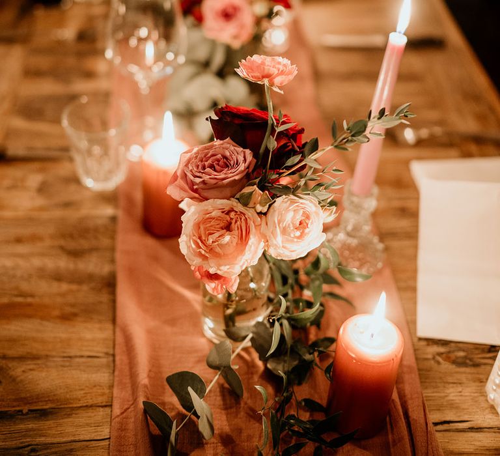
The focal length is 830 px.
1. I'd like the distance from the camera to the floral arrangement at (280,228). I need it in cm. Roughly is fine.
approx. 64 centimetres
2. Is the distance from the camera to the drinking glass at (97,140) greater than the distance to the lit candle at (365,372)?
yes
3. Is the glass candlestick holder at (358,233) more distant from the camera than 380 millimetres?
yes
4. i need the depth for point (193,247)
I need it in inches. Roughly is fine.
approx. 25 inches
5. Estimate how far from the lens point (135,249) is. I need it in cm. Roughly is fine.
approx. 88 centimetres
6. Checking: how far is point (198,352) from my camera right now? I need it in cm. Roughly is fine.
approx. 78 centimetres
